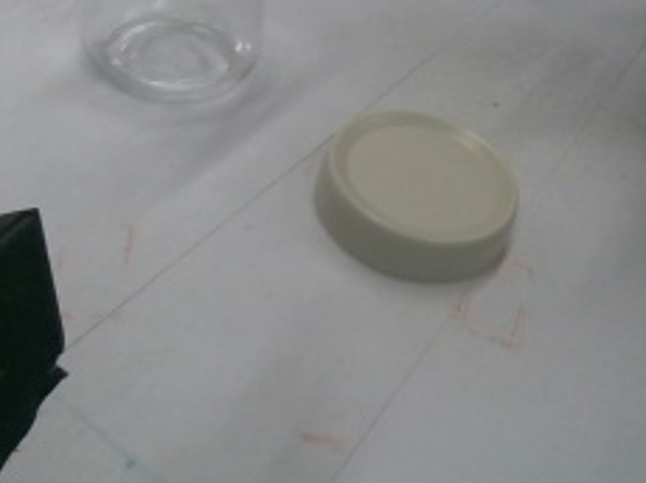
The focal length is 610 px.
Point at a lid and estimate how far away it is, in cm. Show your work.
Pixel: (417, 195)
Edges: (320, 165), (509, 228)
Size in pixels = sqrt((509 - 320)^2 + (228 - 165)^2) = 199 px
Physical size: about 8.1 cm
Depth = focal length * physical size / size in pixels = 610 * 8.1 / 199 = 24.8 cm
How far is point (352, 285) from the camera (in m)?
0.235
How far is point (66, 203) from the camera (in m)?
0.235
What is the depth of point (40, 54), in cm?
29.0
